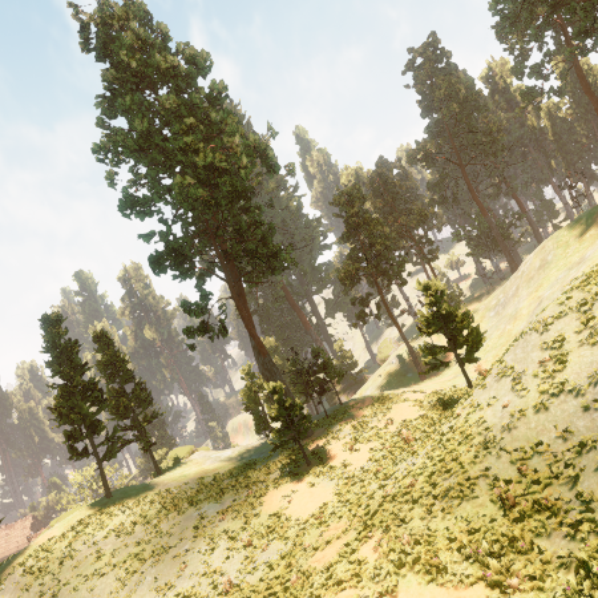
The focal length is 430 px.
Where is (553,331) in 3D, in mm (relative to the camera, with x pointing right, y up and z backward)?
(10124, -1331, -17057)

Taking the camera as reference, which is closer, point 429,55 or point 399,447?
point 399,447

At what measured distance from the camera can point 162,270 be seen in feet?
117

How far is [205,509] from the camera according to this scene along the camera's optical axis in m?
28.8

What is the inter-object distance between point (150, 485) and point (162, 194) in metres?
25.0

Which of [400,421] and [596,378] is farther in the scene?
[400,421]

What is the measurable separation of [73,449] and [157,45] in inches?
1371

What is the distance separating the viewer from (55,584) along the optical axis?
87.2 ft

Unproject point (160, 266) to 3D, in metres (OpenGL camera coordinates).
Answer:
(-11.44, 2.61, -34.87)

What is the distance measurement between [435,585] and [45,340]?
3519 cm

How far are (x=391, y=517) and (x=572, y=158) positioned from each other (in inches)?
3192

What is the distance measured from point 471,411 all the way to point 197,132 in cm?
3084

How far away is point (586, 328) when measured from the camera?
15678 millimetres

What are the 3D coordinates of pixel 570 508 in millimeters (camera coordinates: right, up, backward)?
(7017, -5433, -10908)

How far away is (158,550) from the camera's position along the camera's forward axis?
86.1ft

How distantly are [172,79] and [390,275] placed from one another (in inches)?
1170

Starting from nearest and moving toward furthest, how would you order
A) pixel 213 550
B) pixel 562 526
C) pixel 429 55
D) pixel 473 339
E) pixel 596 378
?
pixel 562 526 → pixel 596 378 → pixel 213 550 → pixel 473 339 → pixel 429 55

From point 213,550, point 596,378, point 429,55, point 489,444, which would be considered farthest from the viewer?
point 429,55

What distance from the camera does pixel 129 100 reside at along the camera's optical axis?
113 ft

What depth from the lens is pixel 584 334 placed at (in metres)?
15.6

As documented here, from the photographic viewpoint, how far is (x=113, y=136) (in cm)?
3552

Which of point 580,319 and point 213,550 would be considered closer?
point 580,319

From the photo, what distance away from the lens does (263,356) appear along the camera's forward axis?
115 feet
